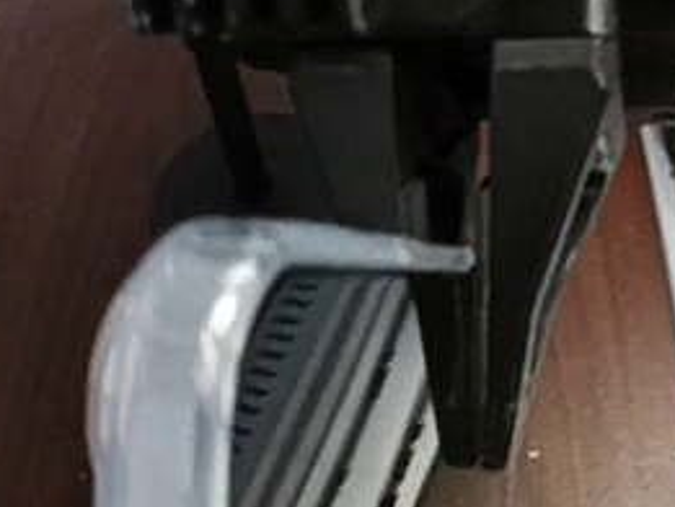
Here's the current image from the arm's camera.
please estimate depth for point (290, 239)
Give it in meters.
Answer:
0.074
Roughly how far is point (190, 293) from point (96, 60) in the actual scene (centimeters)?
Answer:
50.3
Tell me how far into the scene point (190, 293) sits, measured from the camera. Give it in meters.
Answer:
0.064
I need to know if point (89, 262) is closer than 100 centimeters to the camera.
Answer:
Yes
